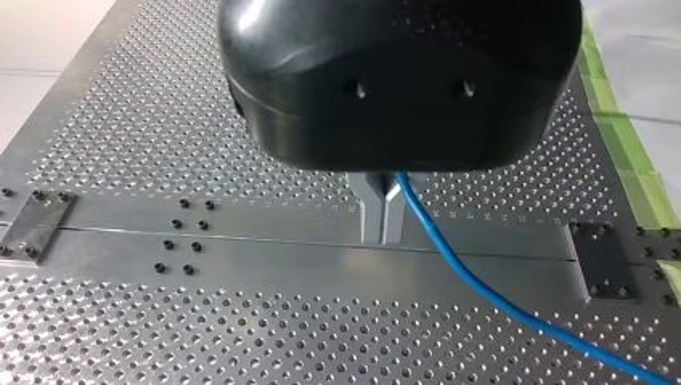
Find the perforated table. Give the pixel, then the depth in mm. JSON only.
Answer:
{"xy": [121, 145], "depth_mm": 640}

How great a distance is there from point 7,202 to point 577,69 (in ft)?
2.664

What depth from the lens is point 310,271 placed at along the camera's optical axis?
51.8cm

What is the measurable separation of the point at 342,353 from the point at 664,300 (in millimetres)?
335

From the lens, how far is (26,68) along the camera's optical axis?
6.000 ft

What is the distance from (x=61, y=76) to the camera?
2.423 feet

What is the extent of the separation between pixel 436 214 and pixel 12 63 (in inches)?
75.70

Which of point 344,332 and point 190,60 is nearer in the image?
point 344,332

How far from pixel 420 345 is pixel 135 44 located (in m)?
0.660

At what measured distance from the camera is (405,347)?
46.5 cm

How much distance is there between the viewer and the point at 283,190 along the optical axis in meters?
0.594

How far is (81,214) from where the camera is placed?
56.3 cm

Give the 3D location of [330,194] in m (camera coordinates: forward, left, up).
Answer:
(0.590, 0.019, 0.016)

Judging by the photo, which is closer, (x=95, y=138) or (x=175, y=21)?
(x=95, y=138)

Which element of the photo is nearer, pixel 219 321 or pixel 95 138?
pixel 219 321

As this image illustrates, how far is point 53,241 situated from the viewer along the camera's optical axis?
537 millimetres

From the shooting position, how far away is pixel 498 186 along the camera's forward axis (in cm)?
60.4

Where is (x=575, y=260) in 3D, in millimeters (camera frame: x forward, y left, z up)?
(535, -251, -58)
